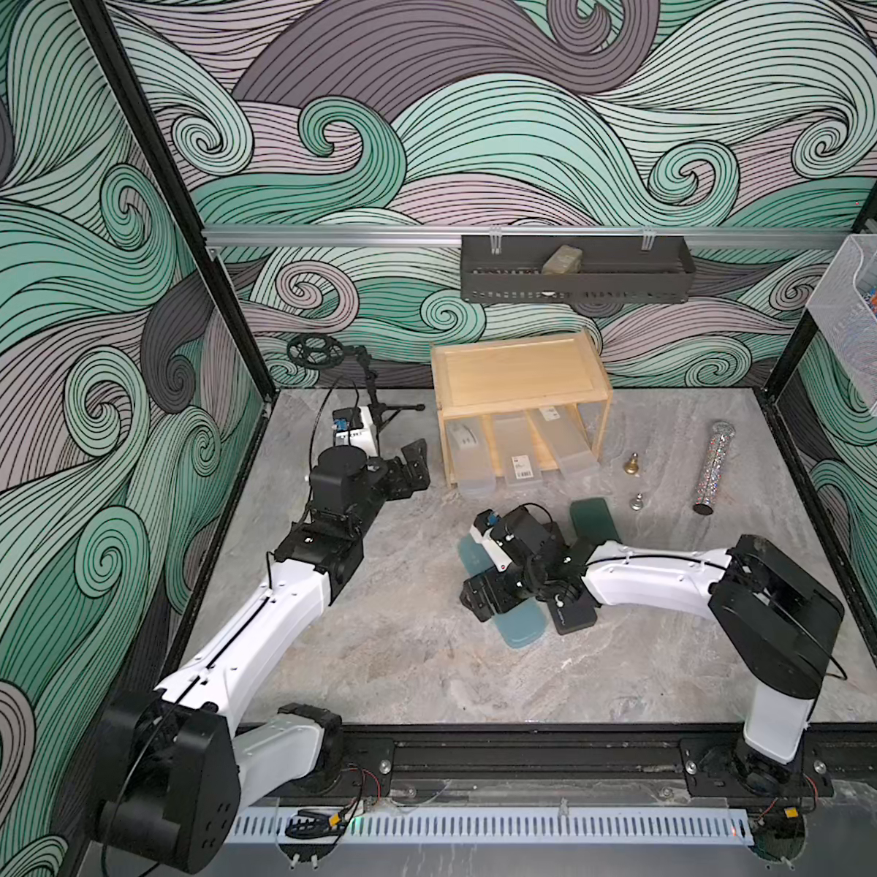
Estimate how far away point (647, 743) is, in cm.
77.9
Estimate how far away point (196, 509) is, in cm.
99.3
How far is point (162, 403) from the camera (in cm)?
89.6
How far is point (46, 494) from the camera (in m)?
0.663
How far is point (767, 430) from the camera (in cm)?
116.7
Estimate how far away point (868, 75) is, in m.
0.790
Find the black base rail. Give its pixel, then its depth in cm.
(865, 762), 76.1 cm
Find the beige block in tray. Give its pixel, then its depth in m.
(565, 259), 0.928 m
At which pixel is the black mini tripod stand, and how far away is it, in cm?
(311, 350), 95.0 cm
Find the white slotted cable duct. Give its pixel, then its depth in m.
(729, 826), 0.708 m
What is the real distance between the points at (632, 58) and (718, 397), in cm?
72.3
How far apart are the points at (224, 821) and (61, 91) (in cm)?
87.1
